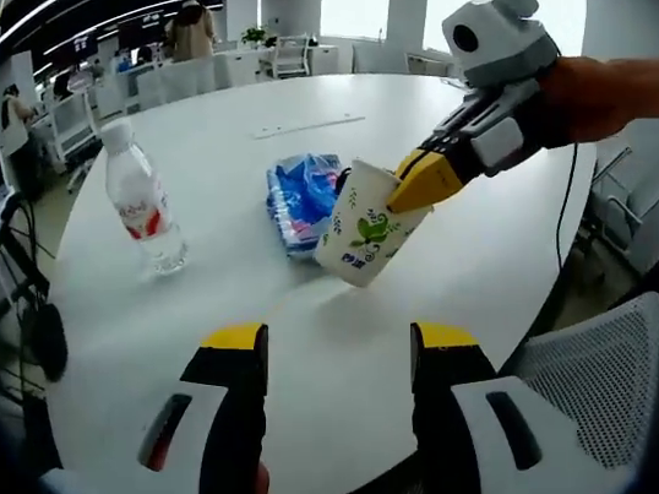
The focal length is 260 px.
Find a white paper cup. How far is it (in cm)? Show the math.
Pixel: (361, 243)
Opposite edges: (335, 201), (396, 252)
Size in the image = sqrt((396 - 335)^2 + (252 - 201)^2) = 80 px
Actual size ≈ 5.8 cm
Depth = focal length * actual size / size in the image = 260 * 5.8 / 80 = 18.9 cm
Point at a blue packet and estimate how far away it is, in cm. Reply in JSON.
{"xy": [300, 196], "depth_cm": 31.6}
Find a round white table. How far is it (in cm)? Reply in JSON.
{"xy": [248, 313], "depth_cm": 22.3}
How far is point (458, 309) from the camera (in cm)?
23.5
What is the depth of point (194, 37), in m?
1.78
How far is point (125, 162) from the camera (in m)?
0.16
